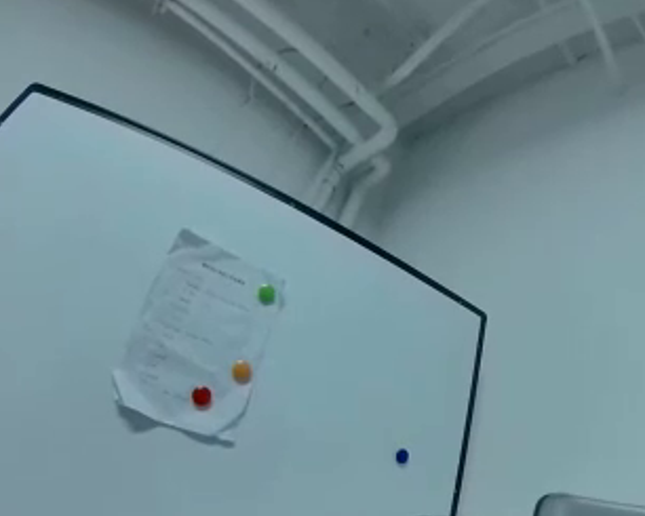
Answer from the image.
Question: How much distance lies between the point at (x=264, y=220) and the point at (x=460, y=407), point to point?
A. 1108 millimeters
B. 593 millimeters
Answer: B

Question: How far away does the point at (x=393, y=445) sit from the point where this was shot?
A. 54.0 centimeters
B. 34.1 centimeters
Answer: A

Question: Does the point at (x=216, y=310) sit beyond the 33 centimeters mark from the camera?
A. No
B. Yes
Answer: B

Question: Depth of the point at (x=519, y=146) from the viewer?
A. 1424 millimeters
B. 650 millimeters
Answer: A

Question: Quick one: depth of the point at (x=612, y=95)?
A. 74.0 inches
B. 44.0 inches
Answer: B

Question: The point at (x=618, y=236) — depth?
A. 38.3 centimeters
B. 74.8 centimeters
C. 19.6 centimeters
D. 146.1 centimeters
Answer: B

